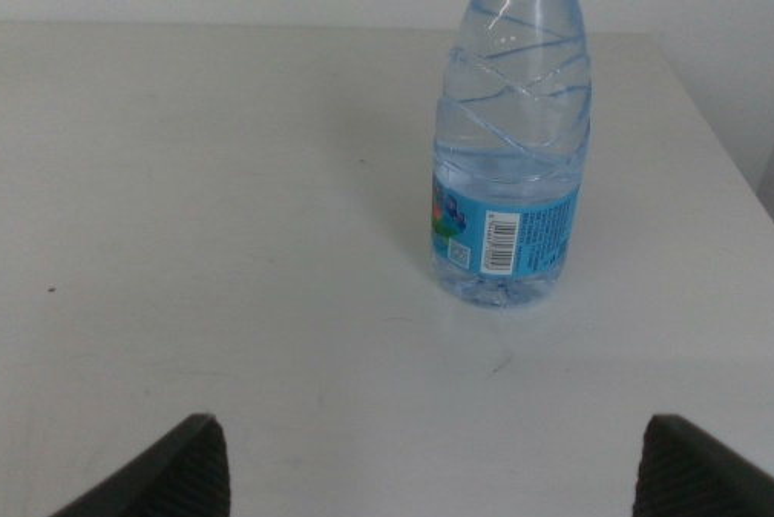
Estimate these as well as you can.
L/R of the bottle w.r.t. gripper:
right
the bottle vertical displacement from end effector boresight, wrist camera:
up by 0.041 m
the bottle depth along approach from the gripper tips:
0.159 m
